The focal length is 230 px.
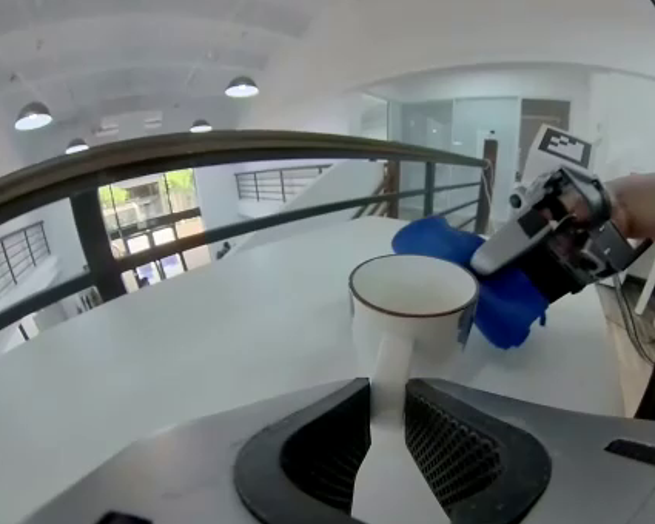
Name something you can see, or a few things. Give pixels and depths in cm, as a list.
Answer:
- handle (386, 390): 9.3 cm

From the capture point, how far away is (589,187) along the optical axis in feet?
0.380

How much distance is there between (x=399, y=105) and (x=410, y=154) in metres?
4.535

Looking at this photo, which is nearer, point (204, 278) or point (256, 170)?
point (204, 278)

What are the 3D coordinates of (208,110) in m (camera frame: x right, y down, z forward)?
(-2.703, -3.233, 4.555)

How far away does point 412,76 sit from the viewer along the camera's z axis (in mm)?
2613

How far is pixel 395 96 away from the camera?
4.034 metres

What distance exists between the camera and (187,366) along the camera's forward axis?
0.224 meters

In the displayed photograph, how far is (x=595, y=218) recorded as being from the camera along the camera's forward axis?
0.115 meters

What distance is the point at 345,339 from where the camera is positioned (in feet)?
0.803

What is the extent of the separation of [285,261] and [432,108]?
5092 millimetres

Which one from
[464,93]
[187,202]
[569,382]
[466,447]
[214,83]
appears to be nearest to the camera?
[466,447]

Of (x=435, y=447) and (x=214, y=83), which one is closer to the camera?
(x=435, y=447)

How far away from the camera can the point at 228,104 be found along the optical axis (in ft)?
16.761

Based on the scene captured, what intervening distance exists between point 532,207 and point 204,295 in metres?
0.426

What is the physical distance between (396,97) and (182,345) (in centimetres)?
537.9

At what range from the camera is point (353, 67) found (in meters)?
3.026

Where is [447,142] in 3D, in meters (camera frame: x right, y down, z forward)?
(2.287, -2.444, 3.962)
